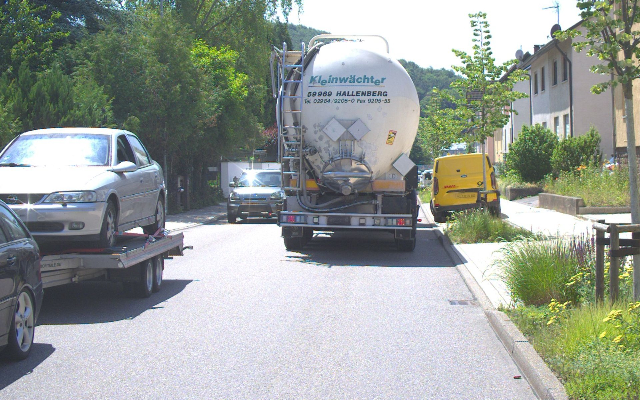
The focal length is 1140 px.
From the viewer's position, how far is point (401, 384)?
27.5 ft

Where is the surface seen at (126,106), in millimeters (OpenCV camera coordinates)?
(-5855, -2708, 34934)

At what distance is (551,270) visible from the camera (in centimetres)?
1170

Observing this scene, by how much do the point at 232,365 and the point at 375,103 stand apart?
10455 millimetres

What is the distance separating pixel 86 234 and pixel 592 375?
6.20 m

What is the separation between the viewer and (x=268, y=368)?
8998 mm

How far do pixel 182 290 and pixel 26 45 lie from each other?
878 inches

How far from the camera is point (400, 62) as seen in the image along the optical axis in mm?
19406

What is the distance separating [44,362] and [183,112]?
26.2 m

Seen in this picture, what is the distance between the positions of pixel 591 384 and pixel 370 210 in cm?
1221

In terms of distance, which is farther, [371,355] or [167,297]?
[167,297]

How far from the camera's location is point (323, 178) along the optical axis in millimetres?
19696

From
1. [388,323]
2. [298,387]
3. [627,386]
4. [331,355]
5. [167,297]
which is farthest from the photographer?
[167,297]

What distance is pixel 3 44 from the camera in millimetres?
35021

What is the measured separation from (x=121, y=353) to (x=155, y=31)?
3560 cm

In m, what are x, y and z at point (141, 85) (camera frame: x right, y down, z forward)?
(-5.36, -3.35, 34.76)

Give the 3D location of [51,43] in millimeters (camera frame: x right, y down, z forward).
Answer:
(-8498, -4834, 36444)

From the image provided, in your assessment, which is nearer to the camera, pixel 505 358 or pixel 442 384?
pixel 442 384

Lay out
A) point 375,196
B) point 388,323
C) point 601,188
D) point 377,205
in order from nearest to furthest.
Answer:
point 388,323 < point 377,205 < point 375,196 < point 601,188

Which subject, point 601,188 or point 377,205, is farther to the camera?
point 601,188

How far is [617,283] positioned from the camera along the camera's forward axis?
34.3 feet

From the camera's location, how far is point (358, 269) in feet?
59.3

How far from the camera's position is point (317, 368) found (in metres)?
8.96
